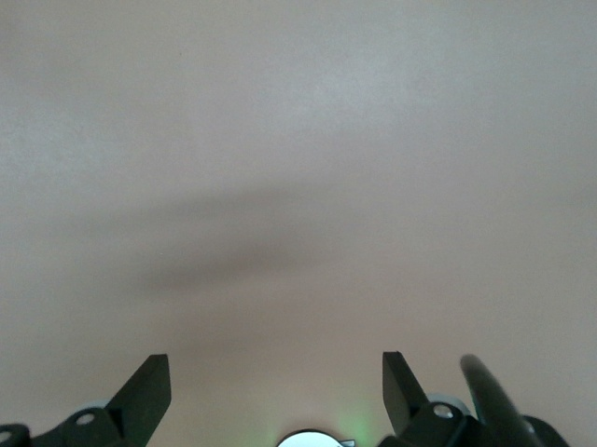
Prompt: Is point (44, 29) nearer than 400 mm to the camera or not? (Y/N)
Response: N

Prompt: What's the depth to point (417, 130)?
Response: Maybe 567 mm.

Prompt: how far away is point (3, 136) from point (451, 407)
Response: Roughly 700 mm in a straight line.

Prompt: Estimate the camera's range to point (85, 304).
Response: Its depth is about 622 mm.

